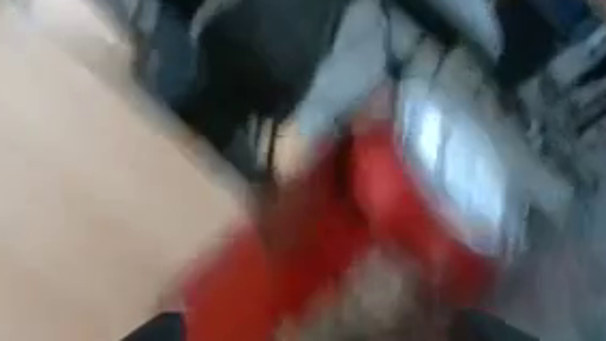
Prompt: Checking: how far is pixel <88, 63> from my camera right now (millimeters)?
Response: 321 mm.

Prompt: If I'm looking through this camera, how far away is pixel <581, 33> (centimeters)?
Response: 409.1 cm.

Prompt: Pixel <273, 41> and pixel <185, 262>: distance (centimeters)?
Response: 23.2 cm.

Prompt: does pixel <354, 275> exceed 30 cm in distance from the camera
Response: Nope.

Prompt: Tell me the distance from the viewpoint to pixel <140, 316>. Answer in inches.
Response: 9.8 in.

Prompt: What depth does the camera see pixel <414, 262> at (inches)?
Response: 7.5 in.

